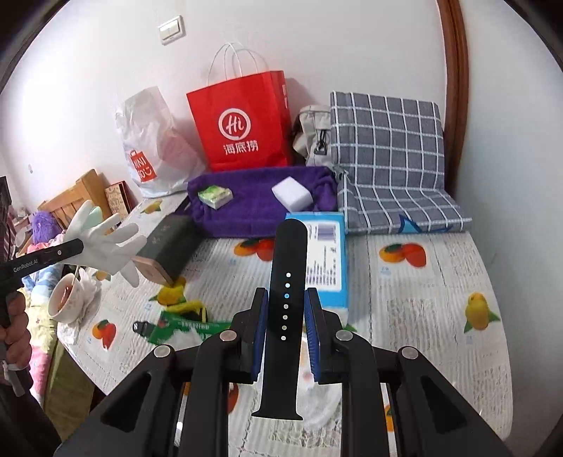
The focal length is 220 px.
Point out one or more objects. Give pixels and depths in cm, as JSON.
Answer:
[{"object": "cushion", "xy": [387, 147], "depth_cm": 39.3}, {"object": "box", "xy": [169, 242], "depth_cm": 32.5}, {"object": "small pack", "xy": [214, 194], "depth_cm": 46.8}]

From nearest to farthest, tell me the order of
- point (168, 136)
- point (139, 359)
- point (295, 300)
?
point (295, 300), point (139, 359), point (168, 136)

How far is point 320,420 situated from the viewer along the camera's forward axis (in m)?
0.17

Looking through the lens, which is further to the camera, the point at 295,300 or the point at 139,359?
the point at 139,359

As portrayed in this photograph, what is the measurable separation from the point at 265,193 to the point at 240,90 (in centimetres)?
26.0

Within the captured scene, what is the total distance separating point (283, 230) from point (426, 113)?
0.47m

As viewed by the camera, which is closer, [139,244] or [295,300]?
[295,300]

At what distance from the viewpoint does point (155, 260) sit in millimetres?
297

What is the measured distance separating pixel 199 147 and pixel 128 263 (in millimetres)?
502

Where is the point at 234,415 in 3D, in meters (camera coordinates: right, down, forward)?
(-0.059, 0.203, 0.183)

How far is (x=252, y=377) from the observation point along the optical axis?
0.06 metres

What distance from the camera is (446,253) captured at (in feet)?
0.98

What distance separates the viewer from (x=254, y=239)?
0.39 m

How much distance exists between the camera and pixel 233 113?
0.45 metres

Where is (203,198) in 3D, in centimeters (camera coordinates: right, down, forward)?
(-19.4, -9.5, 47.9)

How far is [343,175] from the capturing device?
1.339 ft

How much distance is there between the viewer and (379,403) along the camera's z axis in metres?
0.04

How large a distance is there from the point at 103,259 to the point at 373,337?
1.132 feet
